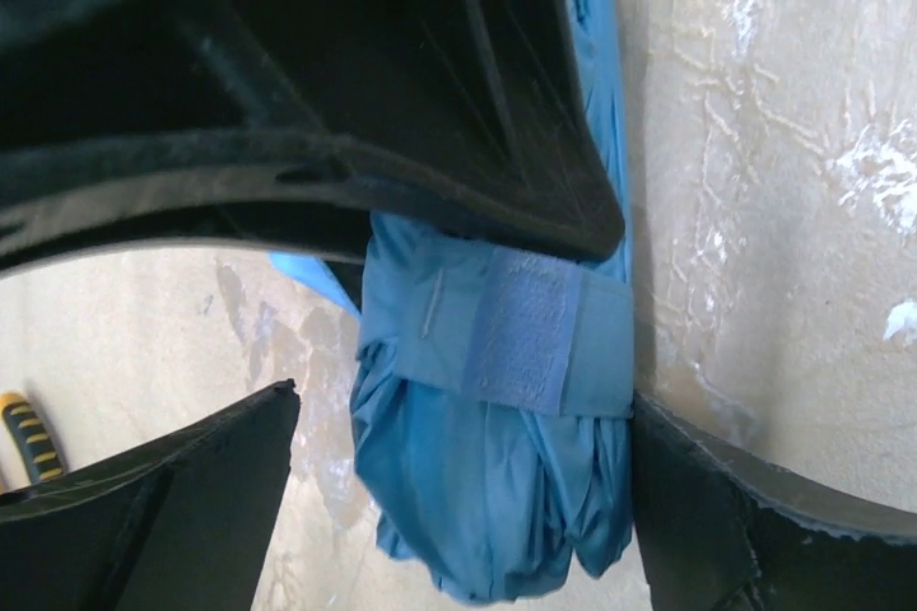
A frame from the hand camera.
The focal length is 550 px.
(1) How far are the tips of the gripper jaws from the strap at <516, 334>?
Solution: 49 millimetres
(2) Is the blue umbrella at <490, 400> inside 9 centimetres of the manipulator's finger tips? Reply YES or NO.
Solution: YES
